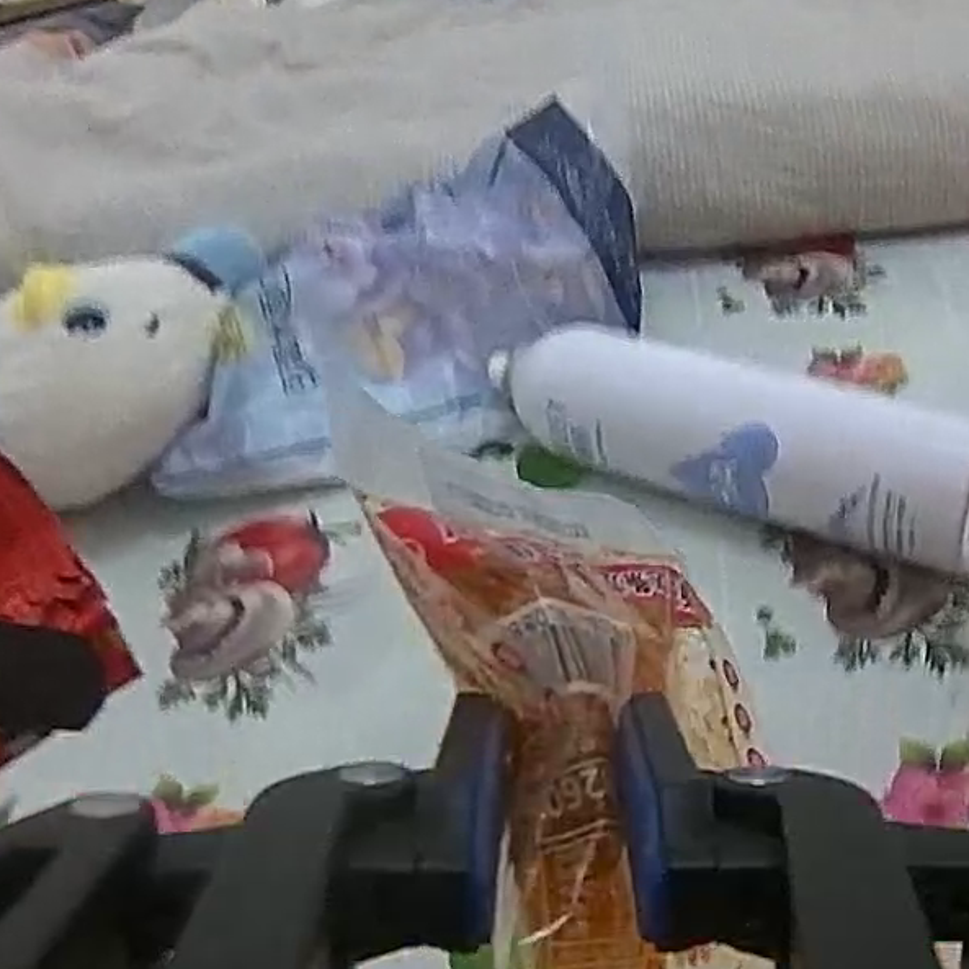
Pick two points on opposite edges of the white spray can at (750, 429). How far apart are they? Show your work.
Actual span ≈ 5.8 cm
Edge pixels: (728, 511), (768, 368)
Apparent span = √((768 - 728)² + (511 - 368)²) = 148 px
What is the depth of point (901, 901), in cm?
7.6
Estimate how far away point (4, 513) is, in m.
0.251
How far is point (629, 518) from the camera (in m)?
0.503
